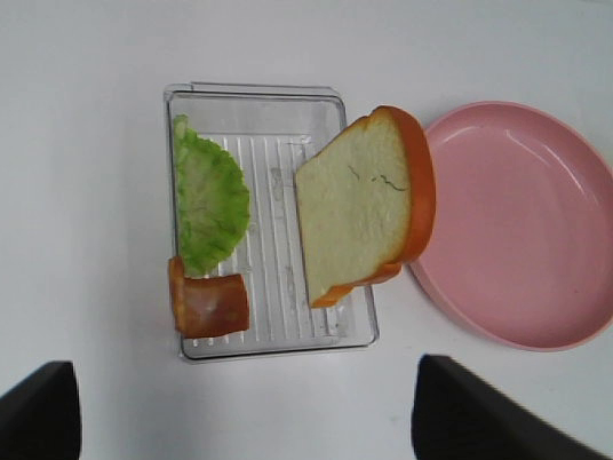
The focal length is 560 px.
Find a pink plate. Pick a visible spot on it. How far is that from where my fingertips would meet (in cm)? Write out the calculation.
Where the fingertips would meet: at (244, 398), depth ≈ 12.1 cm
Pink plate: at (515, 263), depth ≈ 46.7 cm
Ahead = object depth − fingertip depth = 46.7 − 12.1 = 34.6 cm
Right of the fingertips ≈ 22.2 cm
Down from the fingertips ≈ -2.0 cm
Total distance = √(ahead² + right² + down²) = √(34.6² + 22.2² + (-2.0)²) = 41.2 cm
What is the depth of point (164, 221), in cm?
41.4
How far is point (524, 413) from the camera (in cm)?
9.3
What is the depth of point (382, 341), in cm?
42.7
